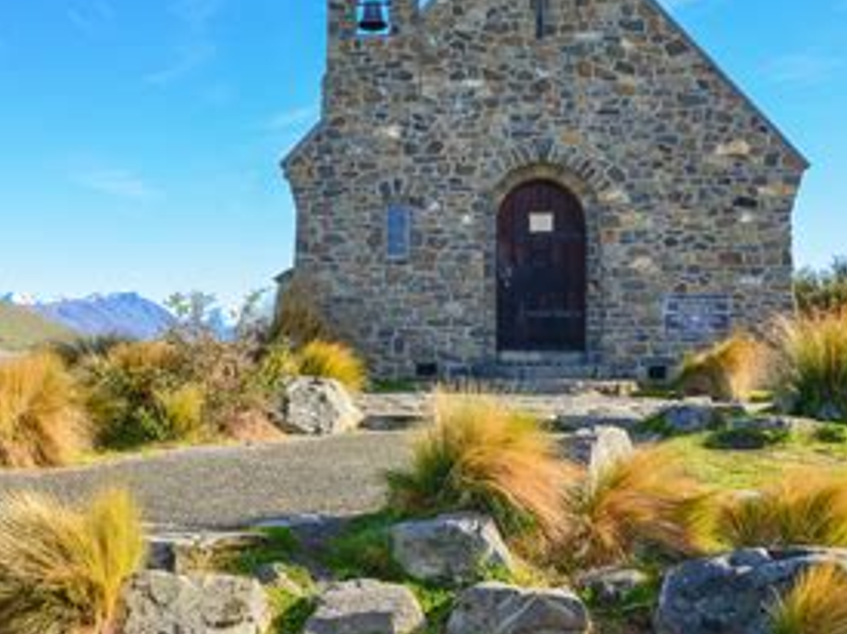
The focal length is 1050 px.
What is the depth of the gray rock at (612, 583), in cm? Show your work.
Edges: (575, 582), (650, 582)
Physical size ≈ 39.1 cm
Apparent size = 650 - 575 = 75 px
Distance = focal length * physical size / apparent size = 1050 * 39.1 / 75 = 547.4 cm
